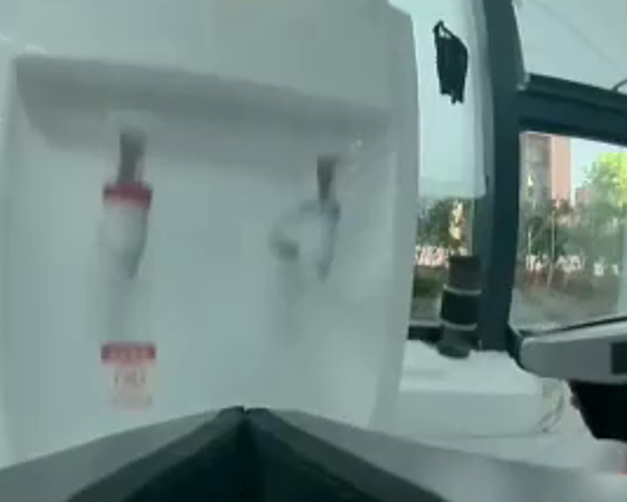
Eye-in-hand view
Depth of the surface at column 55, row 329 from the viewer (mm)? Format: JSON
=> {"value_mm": 164}
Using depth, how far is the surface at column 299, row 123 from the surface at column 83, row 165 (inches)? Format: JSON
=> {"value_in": 5.3}
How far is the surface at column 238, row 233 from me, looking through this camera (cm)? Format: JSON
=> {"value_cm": 21.9}
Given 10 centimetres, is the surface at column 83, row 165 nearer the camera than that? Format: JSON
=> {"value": false}
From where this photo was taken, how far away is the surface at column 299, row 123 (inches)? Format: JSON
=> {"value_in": 8.8}
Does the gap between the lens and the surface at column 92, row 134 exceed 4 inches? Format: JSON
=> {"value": true}
